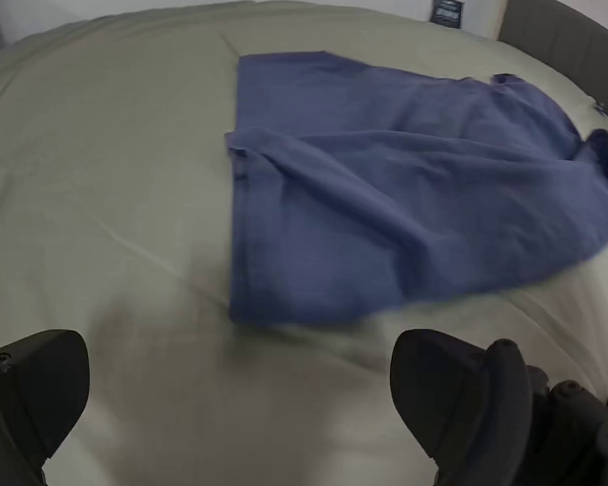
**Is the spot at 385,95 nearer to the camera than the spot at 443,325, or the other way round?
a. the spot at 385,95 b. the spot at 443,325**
b.

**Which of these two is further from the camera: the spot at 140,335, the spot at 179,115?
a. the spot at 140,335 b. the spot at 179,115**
b.

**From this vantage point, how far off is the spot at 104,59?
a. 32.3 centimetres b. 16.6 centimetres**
a.

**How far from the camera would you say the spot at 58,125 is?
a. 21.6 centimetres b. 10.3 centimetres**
a.

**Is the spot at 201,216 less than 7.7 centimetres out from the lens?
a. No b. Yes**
a.

